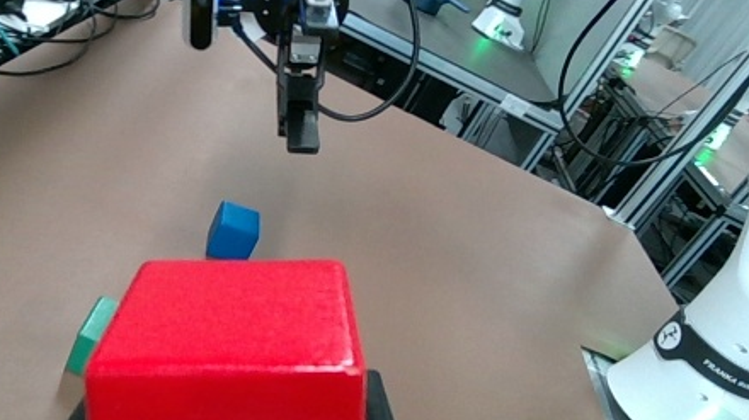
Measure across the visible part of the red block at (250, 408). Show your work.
Actual size ~ 5.0 cm
Edges: (87, 408), (363, 408)
Size in the image = 363 - 87 = 276 px
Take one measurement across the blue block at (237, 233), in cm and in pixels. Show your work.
Actual size ~ 5.7 cm
Edges: (210, 227), (258, 239)
Size in the image = sqrt((258 - 210)**2 + (239 - 227)**2) = 49 px
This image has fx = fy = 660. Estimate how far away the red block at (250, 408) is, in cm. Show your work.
Depth = focal length * actual size / size in the image = 660 * 5.0 / 276 = 12.0 cm
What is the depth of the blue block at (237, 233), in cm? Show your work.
Depth = focal length * actual size / size in the image = 660 * 5.7 / 49 = 76.8 cm
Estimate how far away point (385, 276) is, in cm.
90.3
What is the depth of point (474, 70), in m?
2.180
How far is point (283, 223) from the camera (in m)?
0.910
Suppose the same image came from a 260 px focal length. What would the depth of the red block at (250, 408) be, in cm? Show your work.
Depth = focal length * actual size / size in the image = 260 * 5.0 / 276 = 4.7 cm
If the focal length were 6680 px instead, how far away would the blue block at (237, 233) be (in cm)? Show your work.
Depth = focal length * actual size / size in the image = 6680 * 5.7 / 49 = 777.1 cm
